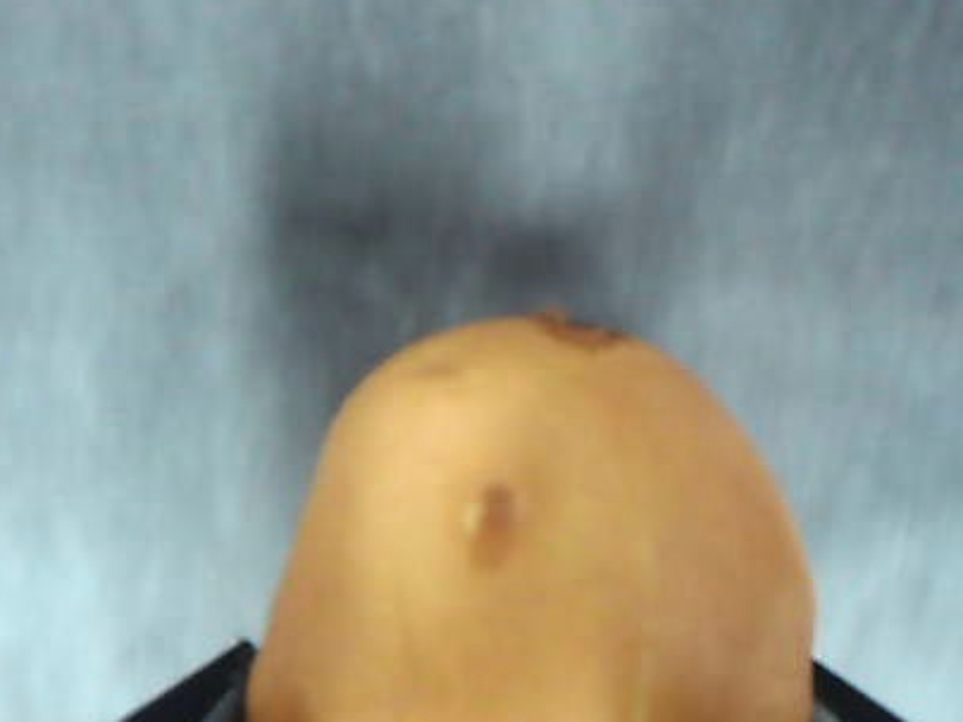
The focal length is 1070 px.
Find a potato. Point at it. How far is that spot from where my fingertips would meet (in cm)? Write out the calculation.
Where the fingertips would meet: at (526, 668), depth ≈ 13.4 cm
Potato: at (532, 677), depth ≈ 8.8 cm
Ahead = object depth - fingertip depth = 8.8 - 13.4 = -4.6 cm
Right of the fingertips ≈ 0.1 cm
Down from the fingertips ≈ -0.8 cm
Total distance = √(ahead² + right² + down²) = √((-4.6)² + 0.1² + (-0.8)²) = 4.7 cm
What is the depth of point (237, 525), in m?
0.15
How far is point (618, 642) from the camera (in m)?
0.09
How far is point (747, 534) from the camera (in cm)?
10.0
